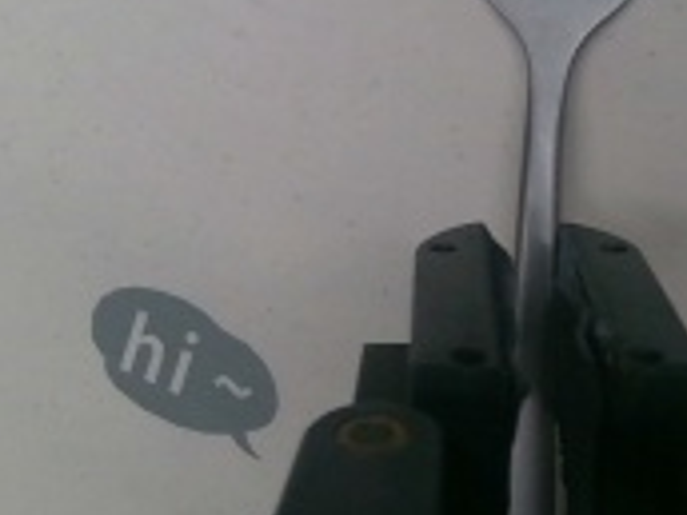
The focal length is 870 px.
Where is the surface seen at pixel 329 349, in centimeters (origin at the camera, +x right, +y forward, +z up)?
(-0.2, 13.1, -1.4)

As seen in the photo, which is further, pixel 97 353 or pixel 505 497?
pixel 97 353

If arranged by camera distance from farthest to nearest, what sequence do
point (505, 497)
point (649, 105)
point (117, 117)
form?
point (117, 117)
point (649, 105)
point (505, 497)

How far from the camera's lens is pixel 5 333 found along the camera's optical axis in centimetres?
14.6

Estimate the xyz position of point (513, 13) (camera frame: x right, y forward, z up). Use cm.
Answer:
(2.4, 11.8, 3.4)

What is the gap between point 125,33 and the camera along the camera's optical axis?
13.5cm

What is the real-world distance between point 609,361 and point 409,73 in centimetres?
6.2

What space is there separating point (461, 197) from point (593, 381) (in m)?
0.051

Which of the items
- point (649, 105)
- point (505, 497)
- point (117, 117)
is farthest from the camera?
point (117, 117)

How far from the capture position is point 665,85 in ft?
0.372

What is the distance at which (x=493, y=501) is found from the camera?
77 millimetres

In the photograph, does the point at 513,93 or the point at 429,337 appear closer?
the point at 429,337

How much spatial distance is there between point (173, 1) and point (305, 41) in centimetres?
2.1

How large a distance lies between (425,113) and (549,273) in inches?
1.26

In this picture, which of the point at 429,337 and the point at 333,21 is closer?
the point at 429,337

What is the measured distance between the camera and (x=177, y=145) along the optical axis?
13.5cm

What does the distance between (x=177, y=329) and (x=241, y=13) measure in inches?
1.92

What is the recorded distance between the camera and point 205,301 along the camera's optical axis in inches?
5.35

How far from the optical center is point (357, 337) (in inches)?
5.09

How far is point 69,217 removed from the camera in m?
0.141

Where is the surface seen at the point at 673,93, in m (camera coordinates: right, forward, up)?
(0.045, 0.113, 0.022)

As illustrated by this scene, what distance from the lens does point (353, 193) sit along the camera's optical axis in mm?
127

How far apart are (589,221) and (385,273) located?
0.099 ft
